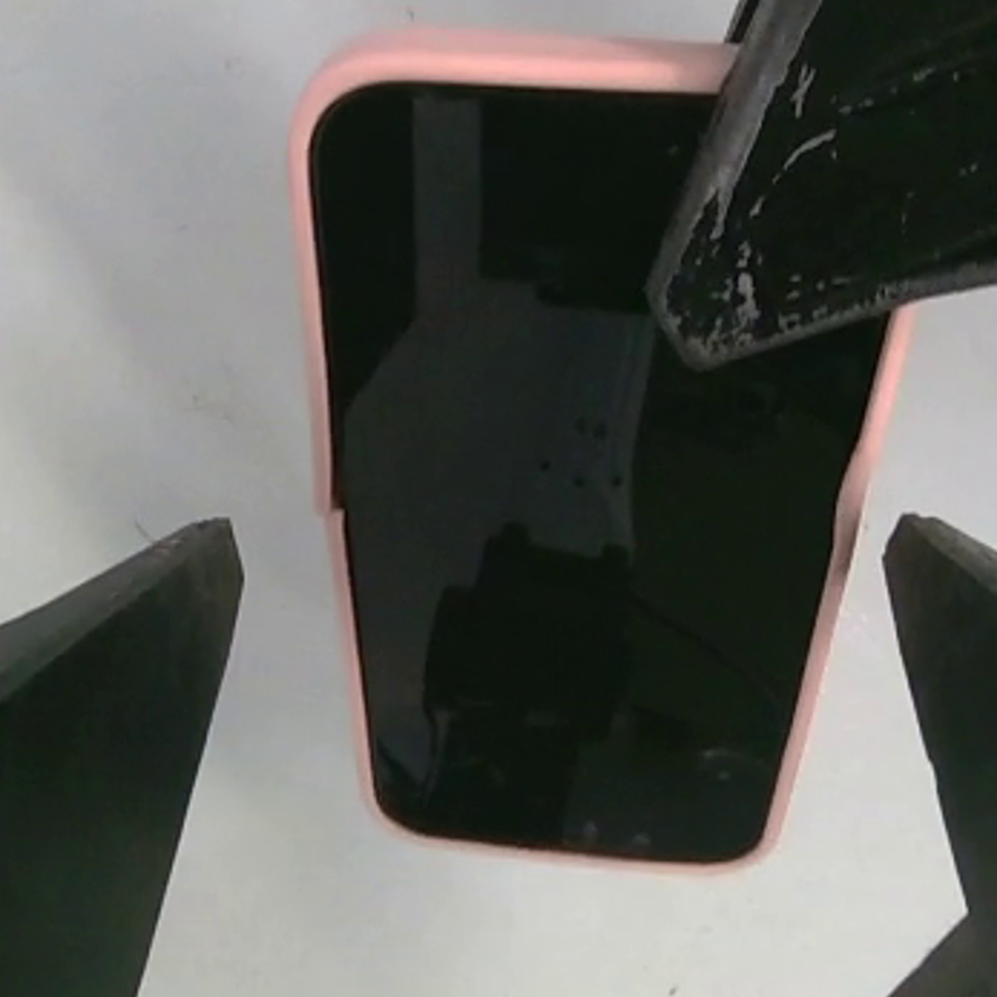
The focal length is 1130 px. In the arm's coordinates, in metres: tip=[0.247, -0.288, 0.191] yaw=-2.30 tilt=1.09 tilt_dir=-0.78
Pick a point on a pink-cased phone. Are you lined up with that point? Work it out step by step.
Pink-cased phone: at (406, 56)
Spot straight below the gripper: (554, 526)
Offset right in the image ≈ -0.020 m
Offset up in the image ≈ 0.048 m
Image right, in the arm's axes = (cos(yaw), sin(yaw)) = (cos(-2.30), sin(-2.30)) = (-0.666, -0.746)
Image up, in the arm's axes = (-sin(yaw), cos(yaw)) = (0.746, -0.666)
Move = offset right · image right + offset up · image up = -0.020 · (-0.666, -0.746) + 0.048 · (0.746, -0.666) = (0.049, -0.017) m
Goal = tip + move = (0.247, -0.288) + (0.049, -0.017) = (0.296, -0.305) m
Length of the move = √(0.049² + (-0.017)²) = 0.052 m
Lined up (within 0.02 m)? 0.052 ≥ 0.02, so no
